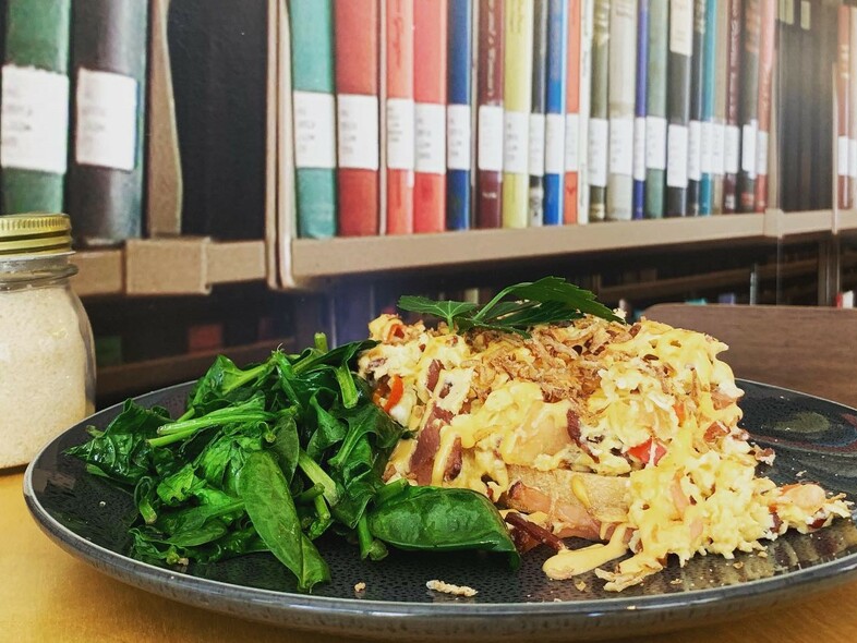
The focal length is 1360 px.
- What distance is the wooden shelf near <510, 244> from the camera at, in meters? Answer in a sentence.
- It's 1.2 m away.
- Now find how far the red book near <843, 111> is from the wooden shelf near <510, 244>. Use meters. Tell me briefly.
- Straight line: 0.7 m.
